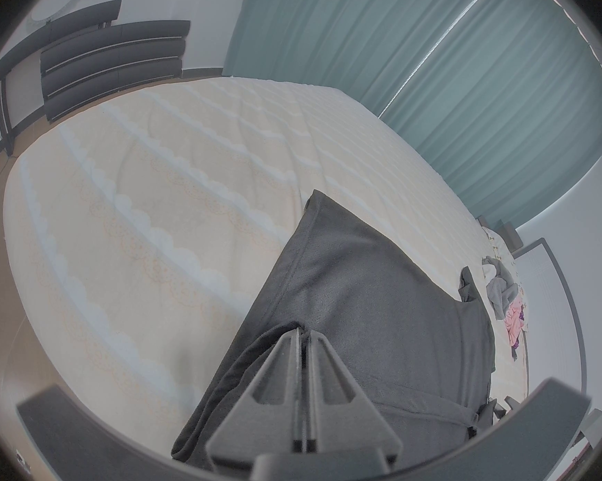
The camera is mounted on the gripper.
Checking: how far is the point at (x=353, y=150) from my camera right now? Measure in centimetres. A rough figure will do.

39 cm

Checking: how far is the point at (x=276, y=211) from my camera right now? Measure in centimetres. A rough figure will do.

19 cm

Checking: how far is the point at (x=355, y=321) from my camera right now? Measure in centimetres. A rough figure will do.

16 cm

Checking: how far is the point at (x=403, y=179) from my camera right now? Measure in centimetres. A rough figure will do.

46 cm

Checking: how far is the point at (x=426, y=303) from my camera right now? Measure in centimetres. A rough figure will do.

23 cm

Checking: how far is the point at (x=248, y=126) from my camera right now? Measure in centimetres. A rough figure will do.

26 cm

